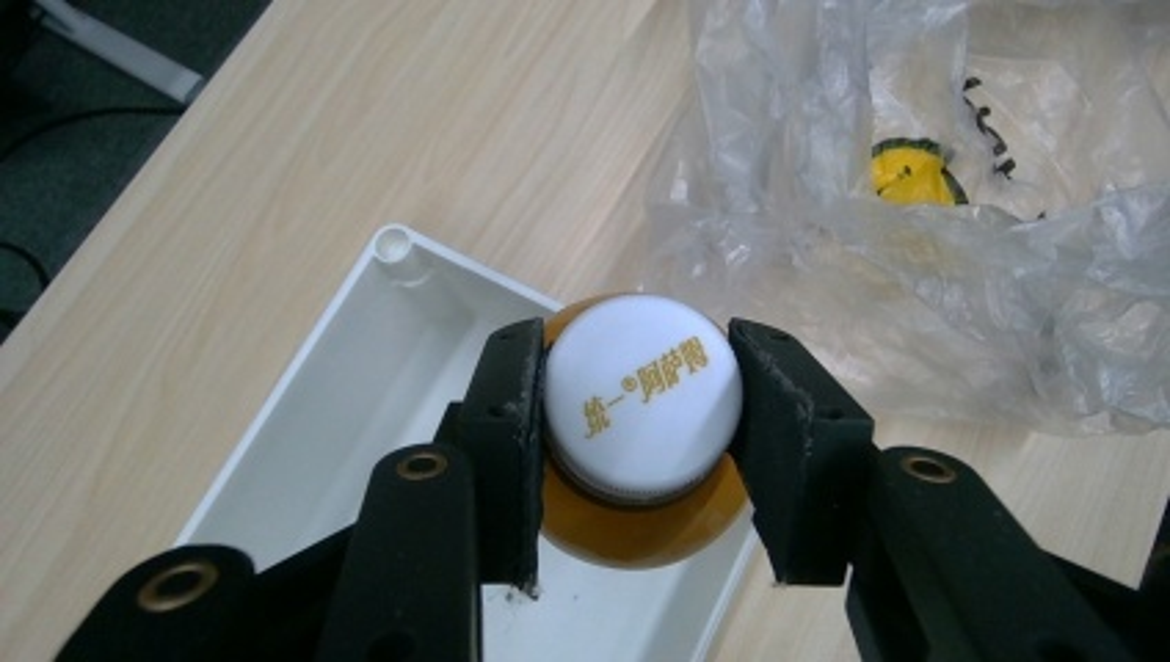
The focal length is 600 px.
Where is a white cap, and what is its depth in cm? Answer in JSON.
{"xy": [644, 393], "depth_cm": 9.2}
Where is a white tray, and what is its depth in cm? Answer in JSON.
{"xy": [384, 365], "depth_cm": 31.4}
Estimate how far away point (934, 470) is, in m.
0.069
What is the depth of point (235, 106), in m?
0.398
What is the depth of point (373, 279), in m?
0.275
